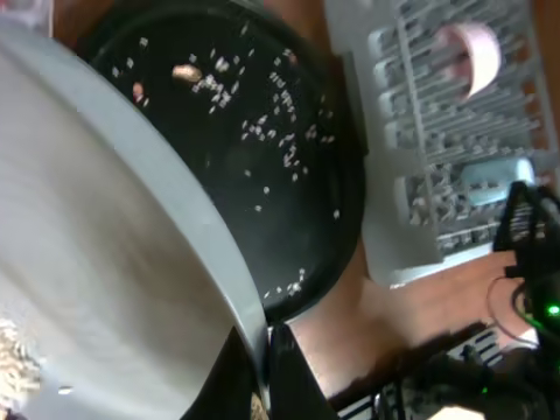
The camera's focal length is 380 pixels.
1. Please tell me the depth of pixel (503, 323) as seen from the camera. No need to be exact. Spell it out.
seven hundred twenty-nine millimetres
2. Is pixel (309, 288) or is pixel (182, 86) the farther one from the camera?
pixel (309, 288)
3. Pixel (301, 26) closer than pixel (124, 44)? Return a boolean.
false
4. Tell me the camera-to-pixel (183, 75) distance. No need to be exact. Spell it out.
three hundred seventy-seven millimetres
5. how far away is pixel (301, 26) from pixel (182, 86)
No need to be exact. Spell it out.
two hundred twenty millimetres
